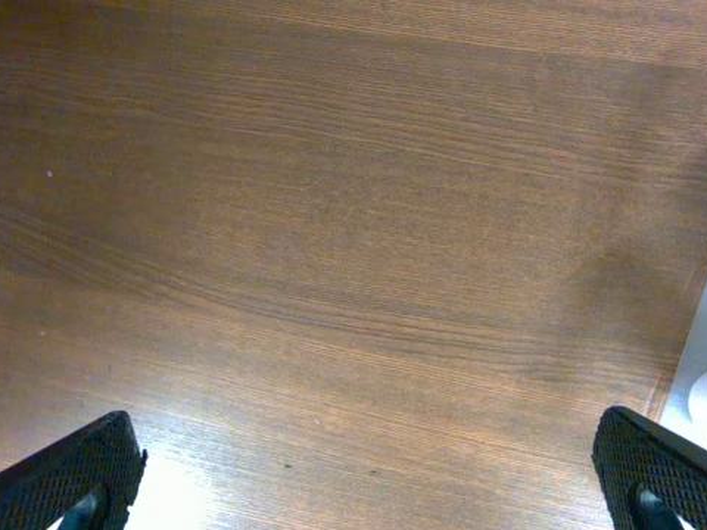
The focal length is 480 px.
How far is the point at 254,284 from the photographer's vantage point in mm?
441

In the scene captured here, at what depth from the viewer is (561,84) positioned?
39.6cm

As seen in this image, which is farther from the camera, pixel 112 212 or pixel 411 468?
pixel 112 212

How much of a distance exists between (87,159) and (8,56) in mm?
147

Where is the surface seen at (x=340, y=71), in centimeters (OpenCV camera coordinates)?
(-1.1, -17.6, 43.4)

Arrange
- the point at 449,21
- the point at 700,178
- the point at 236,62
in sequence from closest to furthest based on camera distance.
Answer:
the point at 700,178 → the point at 449,21 → the point at 236,62

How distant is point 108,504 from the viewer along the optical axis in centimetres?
8.6

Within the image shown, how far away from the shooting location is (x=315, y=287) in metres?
0.430

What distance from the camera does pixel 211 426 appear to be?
1.455ft

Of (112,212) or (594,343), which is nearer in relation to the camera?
(594,343)

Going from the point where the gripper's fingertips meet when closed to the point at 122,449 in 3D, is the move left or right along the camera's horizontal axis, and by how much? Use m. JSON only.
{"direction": "left", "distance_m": 0.047}

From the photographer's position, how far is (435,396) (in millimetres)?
406

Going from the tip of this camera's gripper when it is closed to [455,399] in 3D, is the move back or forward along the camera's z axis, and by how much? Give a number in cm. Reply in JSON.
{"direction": "forward", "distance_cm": 30.7}

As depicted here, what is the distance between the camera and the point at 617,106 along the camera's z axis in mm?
387

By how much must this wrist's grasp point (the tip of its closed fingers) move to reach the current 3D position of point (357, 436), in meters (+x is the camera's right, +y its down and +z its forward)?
(0.001, 0.116, 0.322)

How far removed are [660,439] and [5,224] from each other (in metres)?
0.586

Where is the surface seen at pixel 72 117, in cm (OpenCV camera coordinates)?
(-27.9, -14.8, 48.5)

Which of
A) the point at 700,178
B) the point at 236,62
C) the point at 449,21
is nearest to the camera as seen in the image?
the point at 700,178

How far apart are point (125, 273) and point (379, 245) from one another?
0.809ft

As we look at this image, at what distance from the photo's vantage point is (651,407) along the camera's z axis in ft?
1.223

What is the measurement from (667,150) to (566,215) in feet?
0.316

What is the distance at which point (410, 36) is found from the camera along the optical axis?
423 millimetres

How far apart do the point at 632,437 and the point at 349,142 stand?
37.9cm

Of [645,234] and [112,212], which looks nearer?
[645,234]

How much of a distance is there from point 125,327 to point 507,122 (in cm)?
39.8

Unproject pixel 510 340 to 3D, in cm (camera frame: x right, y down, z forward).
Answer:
(13.2, 6.4, 39.6)

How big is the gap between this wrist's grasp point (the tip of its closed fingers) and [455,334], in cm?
32.2
